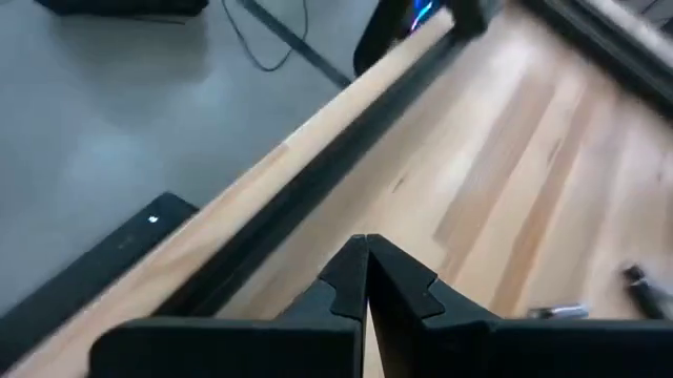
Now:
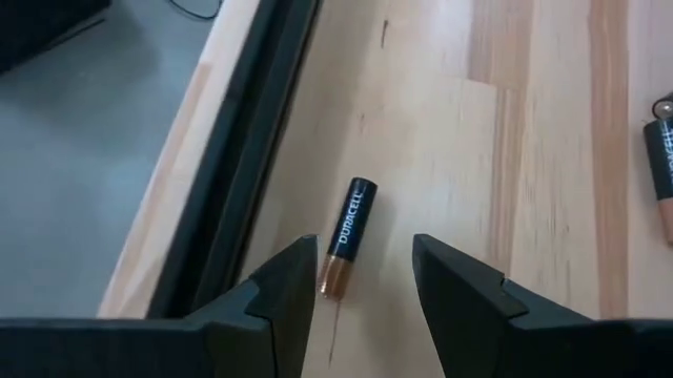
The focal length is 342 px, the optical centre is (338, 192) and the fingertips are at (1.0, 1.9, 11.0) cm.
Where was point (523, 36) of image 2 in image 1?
[476, 228]
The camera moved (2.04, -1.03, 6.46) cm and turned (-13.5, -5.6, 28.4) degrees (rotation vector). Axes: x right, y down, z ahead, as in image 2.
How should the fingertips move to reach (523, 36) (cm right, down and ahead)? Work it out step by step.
In image 1: (476, 228)
Lens distortion: small
With the camera's turn undone = (476, 228) rotated by (13.5, 5.6, -28.4) degrees = (500, 66)
Shift in y = 66 - 36 = 30 px
Pixels from centre = 66 - 192 = -126 px
Depth = (focal length * move down - pixels from centre * move ahead) / shift = (342 * (-1.03) - (-126) * 6.46) / 30 = (-352.26 - (-813.96)) / 30 = 461.7 / 30 = 15.4 cm
Right of the camera = (x - centre x) * depth / focal length = (523 - 338) * 15.4 / 342 = 8.3 cm
Down from the camera = (y - centre y) * depth / focal length = (36 - 192) * 15.4 / 342 = -7.0 cm
Offset = (right, down, depth) - fingertips = (8.3, -7.0, 15.4) - (1.0, 1.9, 11.0) = (7.3, -8.9, 4.4) cm
Between the fingers? no
